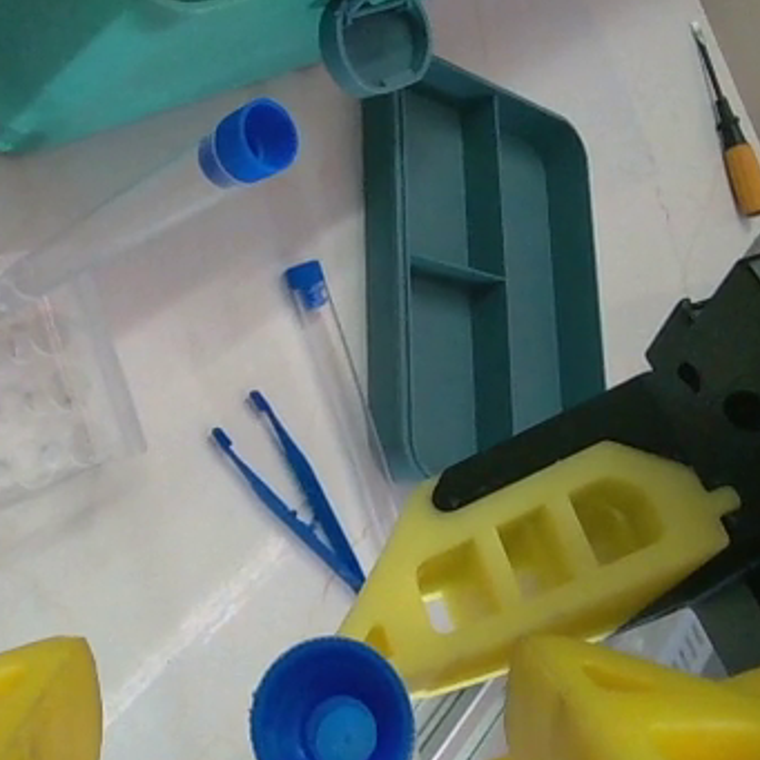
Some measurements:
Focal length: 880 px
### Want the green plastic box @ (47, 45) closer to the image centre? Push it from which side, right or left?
left

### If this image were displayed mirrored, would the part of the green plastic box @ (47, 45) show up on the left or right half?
right

